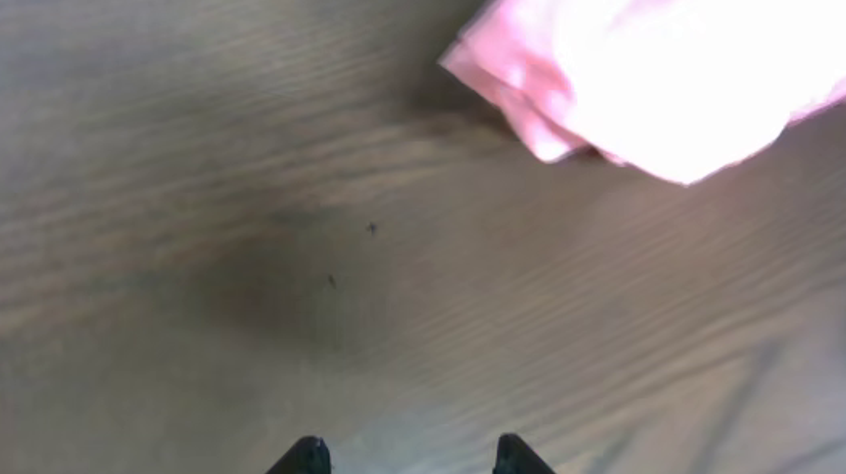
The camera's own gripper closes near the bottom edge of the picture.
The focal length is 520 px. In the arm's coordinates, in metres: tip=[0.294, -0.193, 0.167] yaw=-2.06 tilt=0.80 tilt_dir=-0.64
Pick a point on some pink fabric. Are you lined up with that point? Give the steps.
Pink fabric: pixel (616, 81)
Spot straight below the gripper: (346, 458)
Offset right in the image ≈ 0.105 m
Offset up in the image ≈ 0.157 m
Image right, in the arm's axes = (cos(yaw), sin(yaw)) = (cos(-2.06), sin(-2.06)) = (-0.470, -0.883)
Image up, in the arm's axes = (-sin(yaw), cos(yaw)) = (0.883, -0.470)
Move = offset right × image right + offset up × image up = 0.105 × (-0.470, -0.883) + 0.157 × (0.883, -0.470) = (0.089, -0.167) m
New position = tip + move = (0.294, -0.193) + (0.089, -0.167) = (0.383, -0.360) m
Distance to move = √(0.089² + (-0.167)²) = 0.189 m
Lined up (within 0.02 m)? 0.189 ≥ 0.02, so no
